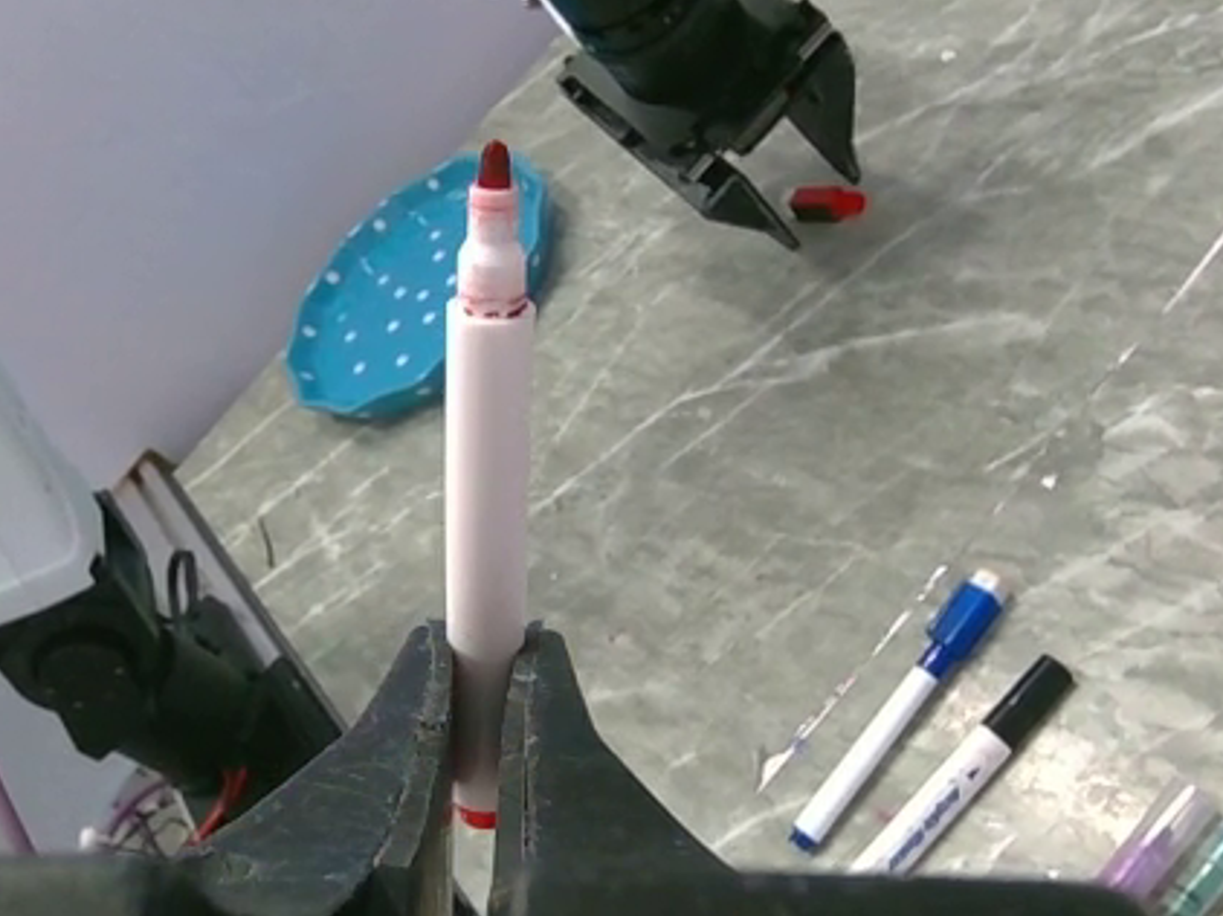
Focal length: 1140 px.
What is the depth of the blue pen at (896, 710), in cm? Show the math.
True size ≈ 10.9 cm
Edges: (796, 845), (996, 578)
Size in pixels = √((996 − 796)² + (845 − 578)²) = 334 px
Distance from the camera = focal length × true size / size in pixels = 1140 × 10.9 / 334 = 37.2 cm
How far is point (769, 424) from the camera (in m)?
0.483
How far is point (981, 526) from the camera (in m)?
0.400
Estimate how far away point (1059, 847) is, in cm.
33.0
